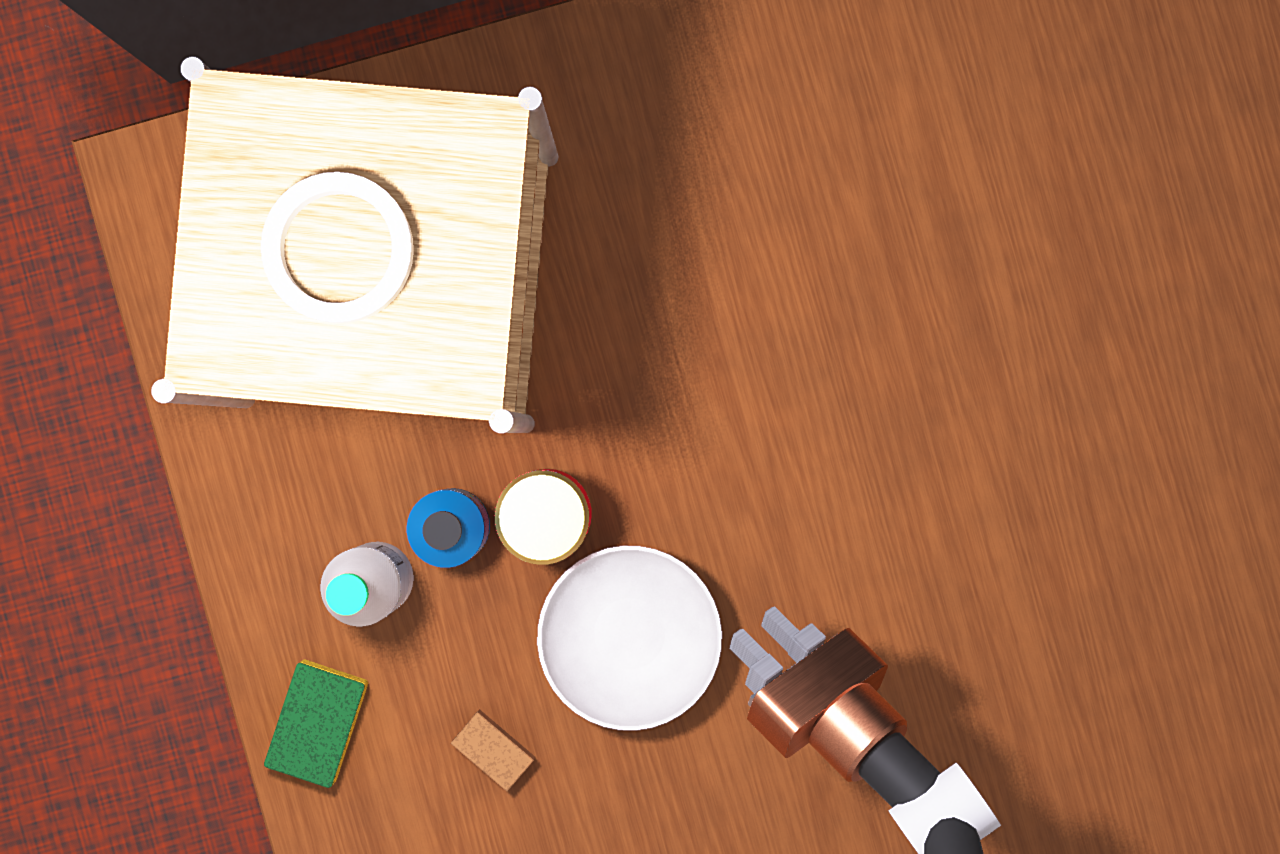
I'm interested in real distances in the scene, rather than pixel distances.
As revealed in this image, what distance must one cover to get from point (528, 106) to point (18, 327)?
130.3cm

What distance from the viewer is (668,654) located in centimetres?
219.2

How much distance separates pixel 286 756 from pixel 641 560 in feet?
1.077

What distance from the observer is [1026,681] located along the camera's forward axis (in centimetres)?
219.7

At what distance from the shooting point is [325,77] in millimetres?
2199

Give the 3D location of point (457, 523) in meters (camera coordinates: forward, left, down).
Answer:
(2.072, 0.142, 0.075)

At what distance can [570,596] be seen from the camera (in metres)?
2.178

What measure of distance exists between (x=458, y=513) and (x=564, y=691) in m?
0.179

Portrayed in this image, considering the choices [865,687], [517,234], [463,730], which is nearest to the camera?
[517,234]

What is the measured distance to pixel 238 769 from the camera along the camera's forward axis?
2962 millimetres

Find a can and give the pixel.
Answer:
[543, 516]

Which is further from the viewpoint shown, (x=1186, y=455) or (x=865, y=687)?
(x=1186, y=455)

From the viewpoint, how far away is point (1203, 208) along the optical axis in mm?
2199

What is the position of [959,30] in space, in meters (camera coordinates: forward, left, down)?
(2.199, -0.263, -0.327)

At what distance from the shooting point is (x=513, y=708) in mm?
2197

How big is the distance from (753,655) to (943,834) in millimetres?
205

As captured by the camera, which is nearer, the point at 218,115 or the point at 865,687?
the point at 218,115

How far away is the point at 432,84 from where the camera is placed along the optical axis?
7.214 ft
